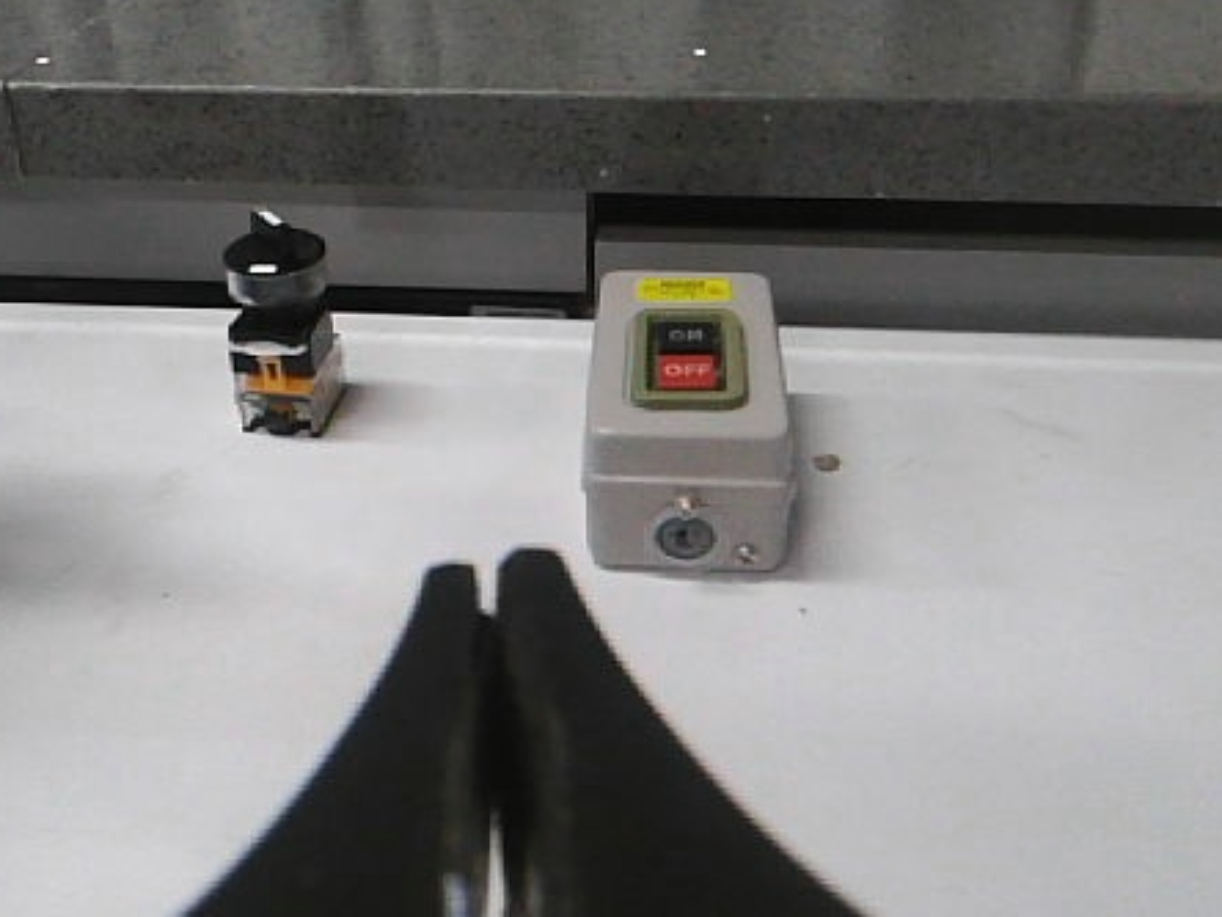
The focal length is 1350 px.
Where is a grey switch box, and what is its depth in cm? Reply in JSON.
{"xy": [689, 447], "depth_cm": 37.3}
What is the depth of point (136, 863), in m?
0.32
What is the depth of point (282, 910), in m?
0.07
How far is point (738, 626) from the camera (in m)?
0.38
